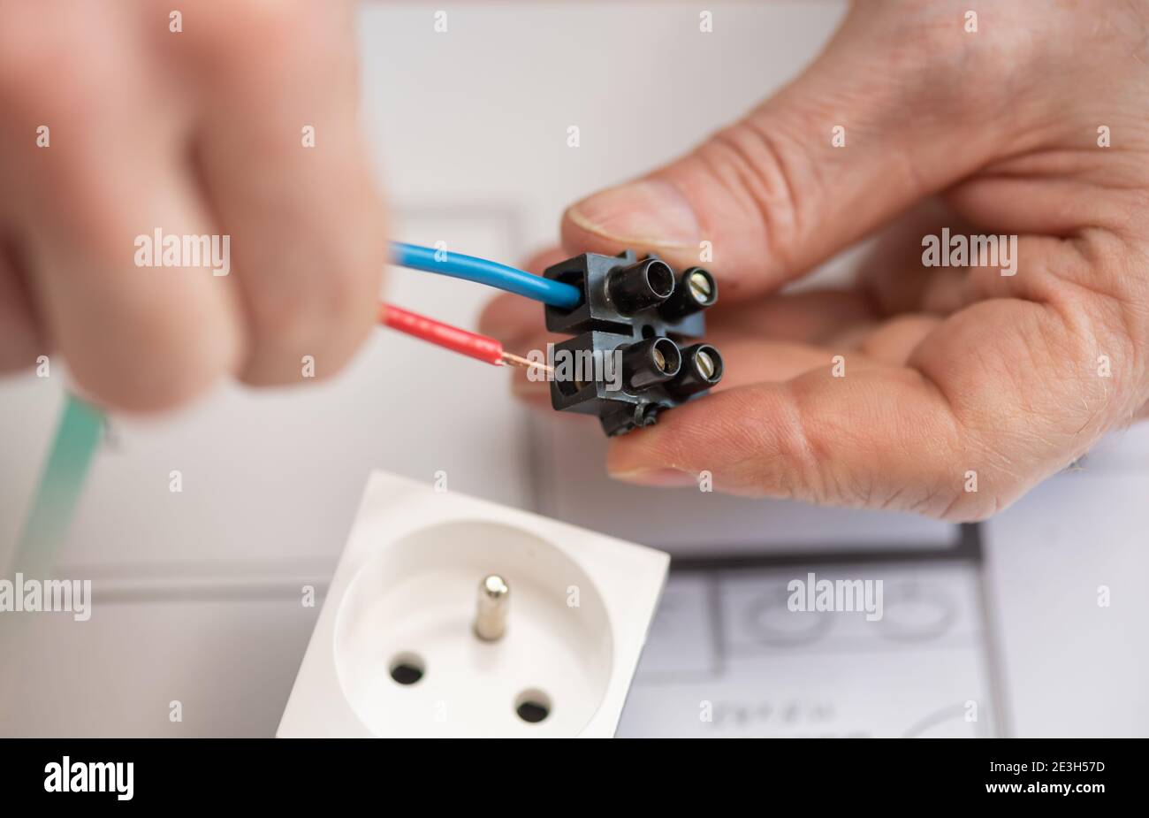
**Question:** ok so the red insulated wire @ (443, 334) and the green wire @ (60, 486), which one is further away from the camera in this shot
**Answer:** the green wire

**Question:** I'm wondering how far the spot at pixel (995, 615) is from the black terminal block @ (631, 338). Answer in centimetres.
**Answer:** roughly 7.9 centimetres

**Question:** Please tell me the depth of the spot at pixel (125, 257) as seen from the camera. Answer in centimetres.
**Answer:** roughly 13.5 centimetres

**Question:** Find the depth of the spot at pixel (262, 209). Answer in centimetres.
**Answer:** roughly 13.9 centimetres

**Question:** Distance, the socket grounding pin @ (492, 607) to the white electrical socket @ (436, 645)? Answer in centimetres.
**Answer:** roughly 1.3 centimetres

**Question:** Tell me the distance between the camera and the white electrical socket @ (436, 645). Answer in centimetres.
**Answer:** roughly 20.2 centimetres

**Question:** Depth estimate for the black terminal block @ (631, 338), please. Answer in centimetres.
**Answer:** roughly 19.4 centimetres

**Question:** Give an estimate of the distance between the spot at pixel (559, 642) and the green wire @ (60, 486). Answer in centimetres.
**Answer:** roughly 7.8 centimetres

